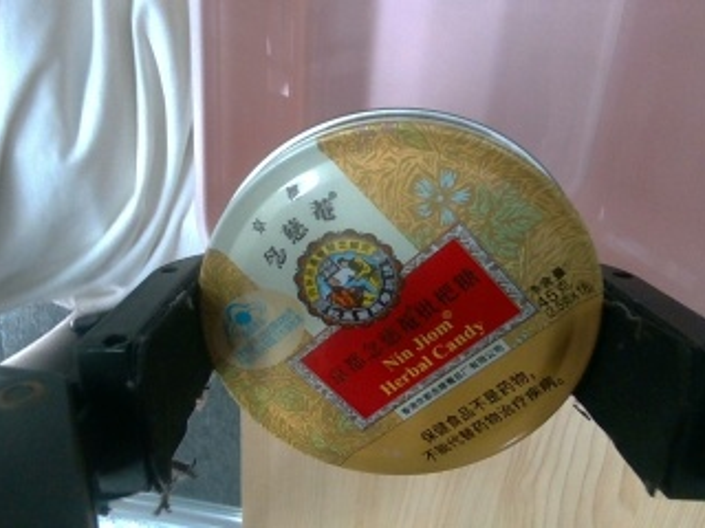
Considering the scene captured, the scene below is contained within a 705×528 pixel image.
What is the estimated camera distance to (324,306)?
82 millimetres

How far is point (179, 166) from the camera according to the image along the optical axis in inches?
10.54

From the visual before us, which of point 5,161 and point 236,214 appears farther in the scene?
point 5,161

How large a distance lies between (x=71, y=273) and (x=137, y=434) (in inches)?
10.20

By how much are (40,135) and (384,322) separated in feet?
0.712

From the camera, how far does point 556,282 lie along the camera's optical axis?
0.259 ft

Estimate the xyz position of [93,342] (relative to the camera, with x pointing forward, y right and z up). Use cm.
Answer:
(6.5, -3.6, -1.1)

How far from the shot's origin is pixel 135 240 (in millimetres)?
290

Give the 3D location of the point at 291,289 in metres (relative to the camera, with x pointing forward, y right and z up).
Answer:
(0.081, -0.010, -0.004)

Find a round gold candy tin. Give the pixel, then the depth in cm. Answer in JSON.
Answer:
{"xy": [402, 291], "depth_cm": 8.0}

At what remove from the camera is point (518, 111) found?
232 mm

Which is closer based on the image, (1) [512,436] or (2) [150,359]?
(2) [150,359]

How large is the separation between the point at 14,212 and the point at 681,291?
0.349 m

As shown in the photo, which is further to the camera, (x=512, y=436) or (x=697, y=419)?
(x=512, y=436)

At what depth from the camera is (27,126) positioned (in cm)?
21.6

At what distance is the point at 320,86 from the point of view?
0.770 ft

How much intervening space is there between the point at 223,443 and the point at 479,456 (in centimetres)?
119.6

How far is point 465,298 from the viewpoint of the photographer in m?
0.080
